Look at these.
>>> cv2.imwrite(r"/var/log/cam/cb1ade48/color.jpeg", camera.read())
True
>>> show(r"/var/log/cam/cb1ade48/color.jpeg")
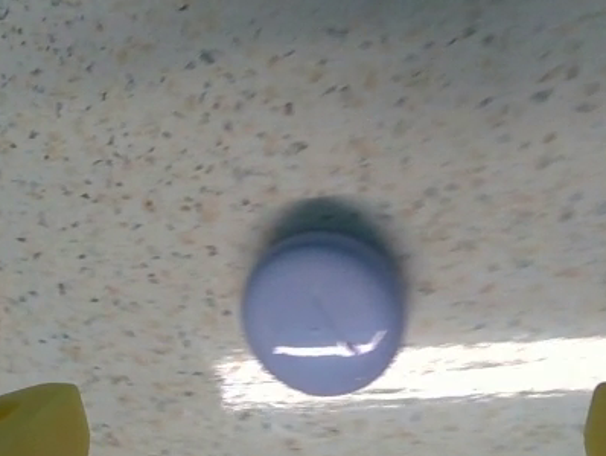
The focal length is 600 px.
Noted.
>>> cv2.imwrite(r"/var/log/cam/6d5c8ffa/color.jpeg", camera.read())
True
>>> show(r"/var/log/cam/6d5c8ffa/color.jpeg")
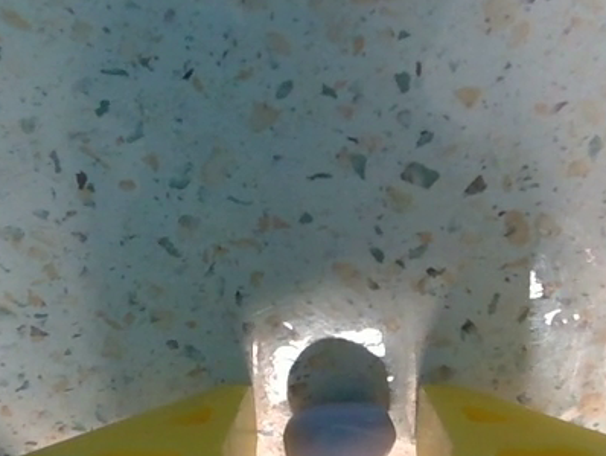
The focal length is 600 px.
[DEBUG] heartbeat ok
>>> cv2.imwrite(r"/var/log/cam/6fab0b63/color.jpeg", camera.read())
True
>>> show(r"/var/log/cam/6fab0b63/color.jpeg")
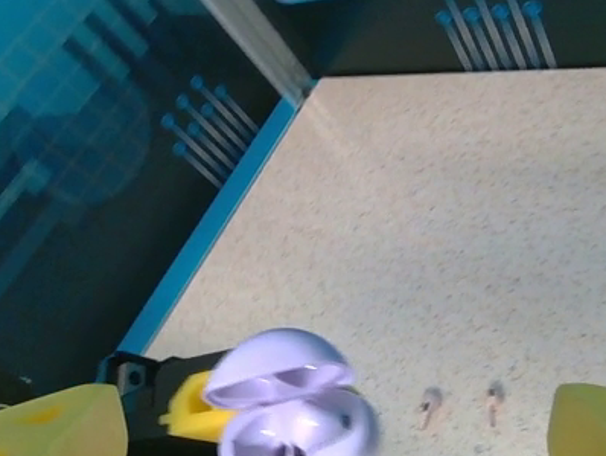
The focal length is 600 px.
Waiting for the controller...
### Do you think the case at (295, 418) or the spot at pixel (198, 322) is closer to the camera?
The case at (295, 418).

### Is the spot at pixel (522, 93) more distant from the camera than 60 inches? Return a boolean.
False

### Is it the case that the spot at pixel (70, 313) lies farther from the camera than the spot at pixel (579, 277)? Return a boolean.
True

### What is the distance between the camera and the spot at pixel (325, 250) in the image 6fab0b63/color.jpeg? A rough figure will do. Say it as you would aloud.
Twenty-eight inches.

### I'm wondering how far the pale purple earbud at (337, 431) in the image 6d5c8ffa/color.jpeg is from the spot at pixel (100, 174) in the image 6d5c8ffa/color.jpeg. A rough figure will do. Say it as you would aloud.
Two inches.

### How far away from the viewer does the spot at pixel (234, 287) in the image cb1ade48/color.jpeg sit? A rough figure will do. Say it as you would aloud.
Eight inches.

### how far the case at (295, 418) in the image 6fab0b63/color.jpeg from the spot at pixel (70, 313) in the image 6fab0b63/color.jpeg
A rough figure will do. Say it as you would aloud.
Twenty-seven inches.

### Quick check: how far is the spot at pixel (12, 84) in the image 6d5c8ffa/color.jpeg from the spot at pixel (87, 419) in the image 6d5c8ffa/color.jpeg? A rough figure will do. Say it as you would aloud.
Two inches.

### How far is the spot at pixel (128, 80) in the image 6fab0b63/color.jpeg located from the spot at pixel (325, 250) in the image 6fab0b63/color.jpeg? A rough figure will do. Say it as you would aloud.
Fourteen inches.

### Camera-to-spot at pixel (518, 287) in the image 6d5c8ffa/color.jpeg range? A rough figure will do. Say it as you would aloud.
Three inches.

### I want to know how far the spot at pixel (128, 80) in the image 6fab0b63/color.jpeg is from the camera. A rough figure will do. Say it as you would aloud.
Thirty-one inches.

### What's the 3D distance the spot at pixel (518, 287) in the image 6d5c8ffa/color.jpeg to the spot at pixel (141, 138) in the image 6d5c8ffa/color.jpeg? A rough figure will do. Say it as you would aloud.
Two inches.

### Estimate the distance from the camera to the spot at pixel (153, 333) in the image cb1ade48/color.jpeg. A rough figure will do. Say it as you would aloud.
Eight inches.

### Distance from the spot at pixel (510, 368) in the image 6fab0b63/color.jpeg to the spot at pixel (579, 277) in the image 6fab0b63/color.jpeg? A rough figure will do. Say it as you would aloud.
Four inches.

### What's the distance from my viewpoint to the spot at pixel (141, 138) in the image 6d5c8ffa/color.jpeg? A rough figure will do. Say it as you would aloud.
Three inches.

